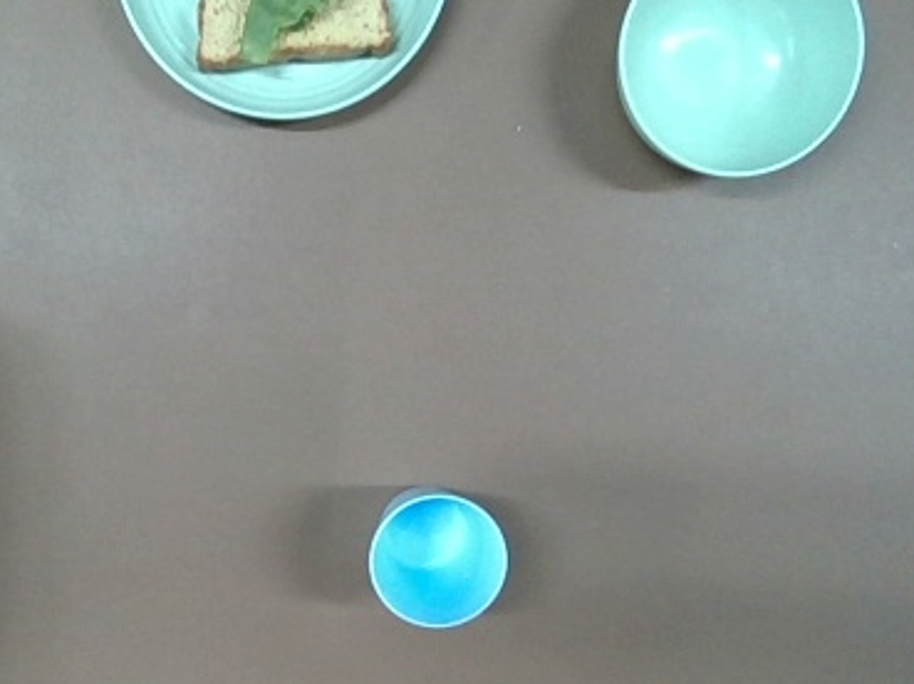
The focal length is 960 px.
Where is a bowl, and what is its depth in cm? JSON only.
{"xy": [744, 23], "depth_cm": 56.4}
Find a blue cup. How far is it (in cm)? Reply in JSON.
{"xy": [437, 561], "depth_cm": 60.6}
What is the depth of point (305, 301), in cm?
60.4
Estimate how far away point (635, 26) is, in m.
0.55
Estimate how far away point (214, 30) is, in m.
0.56
